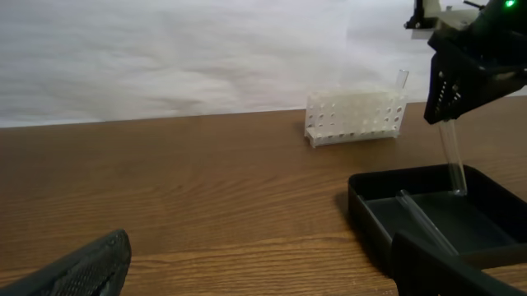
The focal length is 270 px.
Let me know the depth of the black tray at pixel 362,215. Use inches.
about 12.3 inches
How far do the fingertips need to slide left or right to match up with the white rack at pixel 354,119, in inches?
5.9 inches right
Side offset from my fingertips to the black tray at pixel 362,215, in inches?
4.4 inches right
